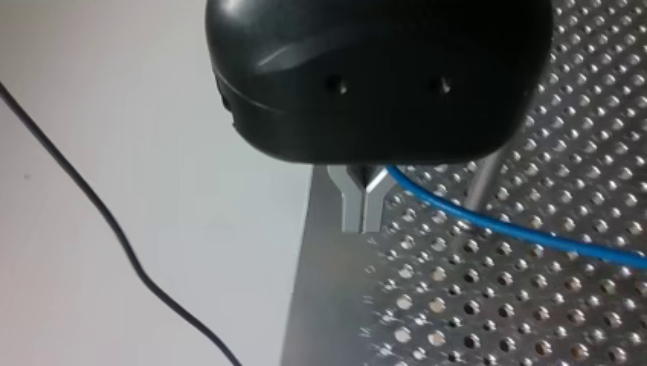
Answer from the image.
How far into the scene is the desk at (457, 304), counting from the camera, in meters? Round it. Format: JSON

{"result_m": 0.29}

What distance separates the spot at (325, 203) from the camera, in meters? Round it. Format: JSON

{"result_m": 0.33}

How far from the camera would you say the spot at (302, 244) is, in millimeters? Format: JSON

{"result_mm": 316}

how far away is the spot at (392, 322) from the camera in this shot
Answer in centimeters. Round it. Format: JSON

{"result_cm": 29}

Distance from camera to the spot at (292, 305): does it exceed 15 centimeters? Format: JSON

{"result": true}

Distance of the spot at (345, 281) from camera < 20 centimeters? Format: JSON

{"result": false}

